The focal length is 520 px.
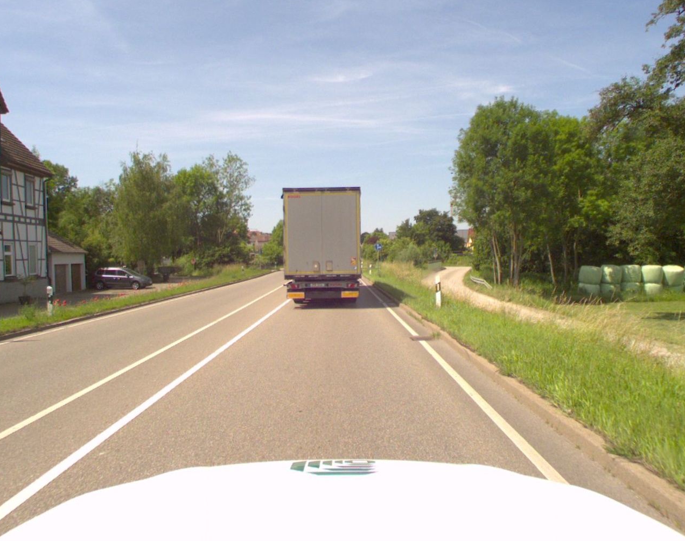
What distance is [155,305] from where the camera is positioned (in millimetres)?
20199

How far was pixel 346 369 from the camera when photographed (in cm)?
749

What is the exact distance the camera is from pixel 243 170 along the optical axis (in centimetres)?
7384

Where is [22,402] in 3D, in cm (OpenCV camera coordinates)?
(-367, 148, 586)

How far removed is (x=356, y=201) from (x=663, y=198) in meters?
16.8

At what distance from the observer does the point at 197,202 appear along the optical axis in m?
63.1

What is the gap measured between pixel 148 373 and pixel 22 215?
30.0 metres

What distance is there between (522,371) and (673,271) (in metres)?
38.2

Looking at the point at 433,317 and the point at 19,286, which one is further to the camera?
the point at 19,286

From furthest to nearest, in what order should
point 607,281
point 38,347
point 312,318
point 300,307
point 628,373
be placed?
1. point 607,281
2. point 300,307
3. point 312,318
4. point 38,347
5. point 628,373

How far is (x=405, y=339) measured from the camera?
1035 centimetres

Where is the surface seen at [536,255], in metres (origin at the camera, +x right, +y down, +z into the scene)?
(18.39, -1.42, 50.66)

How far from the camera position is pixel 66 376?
7301 millimetres

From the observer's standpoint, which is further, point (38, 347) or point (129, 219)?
point (129, 219)

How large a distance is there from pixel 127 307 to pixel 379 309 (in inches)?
348

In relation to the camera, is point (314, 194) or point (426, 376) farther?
point (314, 194)

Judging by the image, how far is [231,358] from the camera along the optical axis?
27.6 feet

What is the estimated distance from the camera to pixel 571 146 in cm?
3954

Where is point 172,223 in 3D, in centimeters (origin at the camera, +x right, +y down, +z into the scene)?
(-1660, -448, 4975)

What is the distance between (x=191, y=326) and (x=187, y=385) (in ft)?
21.8

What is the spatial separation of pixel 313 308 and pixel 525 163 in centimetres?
2080

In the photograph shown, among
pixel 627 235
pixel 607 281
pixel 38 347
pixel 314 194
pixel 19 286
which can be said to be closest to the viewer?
pixel 38 347

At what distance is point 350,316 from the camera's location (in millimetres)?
15103
